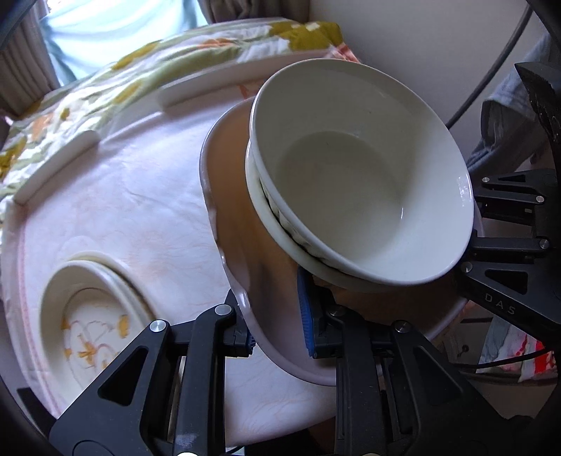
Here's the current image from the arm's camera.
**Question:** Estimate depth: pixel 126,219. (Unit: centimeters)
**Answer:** That's 18 centimeters.

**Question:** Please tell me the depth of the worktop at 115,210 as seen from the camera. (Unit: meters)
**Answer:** About 0.19 meters from the camera.

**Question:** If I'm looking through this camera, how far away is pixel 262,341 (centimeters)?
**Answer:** Around 7 centimeters.

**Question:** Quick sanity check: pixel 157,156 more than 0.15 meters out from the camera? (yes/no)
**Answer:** yes

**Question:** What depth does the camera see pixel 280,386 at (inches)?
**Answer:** Looks like 5 inches.

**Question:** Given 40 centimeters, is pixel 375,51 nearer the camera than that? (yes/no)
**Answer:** no

